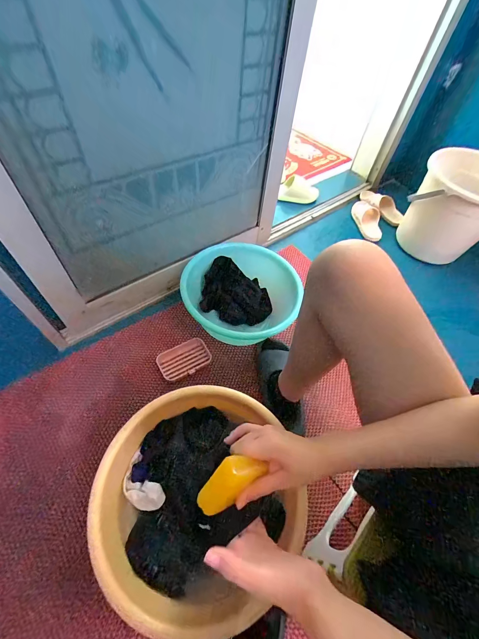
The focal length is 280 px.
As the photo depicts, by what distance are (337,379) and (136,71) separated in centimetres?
60.2

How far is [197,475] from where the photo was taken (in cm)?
54.6

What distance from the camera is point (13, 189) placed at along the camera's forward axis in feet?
1.462

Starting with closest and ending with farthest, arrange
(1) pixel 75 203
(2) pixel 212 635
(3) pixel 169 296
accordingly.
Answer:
(2) pixel 212 635, (1) pixel 75 203, (3) pixel 169 296

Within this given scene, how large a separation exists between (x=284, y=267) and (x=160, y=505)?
64.8cm

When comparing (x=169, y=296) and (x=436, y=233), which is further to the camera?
(x=436, y=233)

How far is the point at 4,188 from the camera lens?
0.438m

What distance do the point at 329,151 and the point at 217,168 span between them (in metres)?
0.858

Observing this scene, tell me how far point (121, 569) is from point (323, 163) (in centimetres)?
150.5

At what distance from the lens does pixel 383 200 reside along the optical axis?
3.541ft

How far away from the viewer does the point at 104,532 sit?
45.0 centimetres

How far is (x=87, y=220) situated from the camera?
558 mm

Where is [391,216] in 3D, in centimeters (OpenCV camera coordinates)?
(59.9, -40.4, 108.7)

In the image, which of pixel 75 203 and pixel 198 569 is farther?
pixel 75 203

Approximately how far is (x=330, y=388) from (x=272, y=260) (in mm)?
436

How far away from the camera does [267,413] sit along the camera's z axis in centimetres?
56.6

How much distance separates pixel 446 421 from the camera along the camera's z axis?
0.984 feet

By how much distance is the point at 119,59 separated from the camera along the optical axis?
424 millimetres

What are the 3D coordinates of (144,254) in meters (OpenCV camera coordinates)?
(-0.242, -0.165, 0.699)

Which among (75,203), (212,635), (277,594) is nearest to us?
(277,594)

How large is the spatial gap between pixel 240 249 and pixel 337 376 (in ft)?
1.537

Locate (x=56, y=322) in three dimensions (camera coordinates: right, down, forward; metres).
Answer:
(-0.432, 0.006, 0.653)
